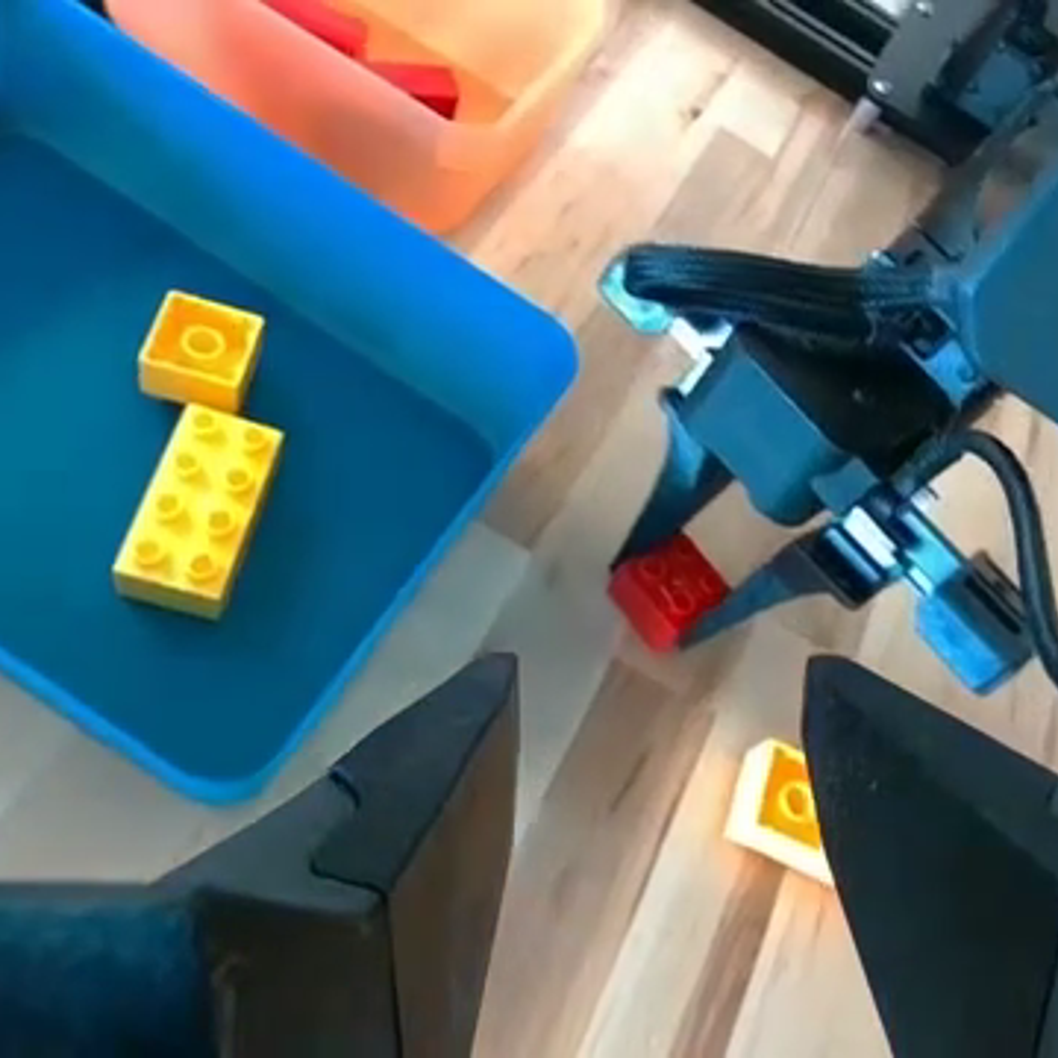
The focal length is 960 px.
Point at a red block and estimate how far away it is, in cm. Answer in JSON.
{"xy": [665, 586], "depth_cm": 34.3}
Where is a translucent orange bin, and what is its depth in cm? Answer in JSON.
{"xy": [424, 160], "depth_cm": 36.6}
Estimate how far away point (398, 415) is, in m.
0.363
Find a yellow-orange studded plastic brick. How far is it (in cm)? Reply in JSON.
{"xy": [189, 533], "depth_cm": 29.4}
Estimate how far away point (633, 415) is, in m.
0.398
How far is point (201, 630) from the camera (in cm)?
30.3
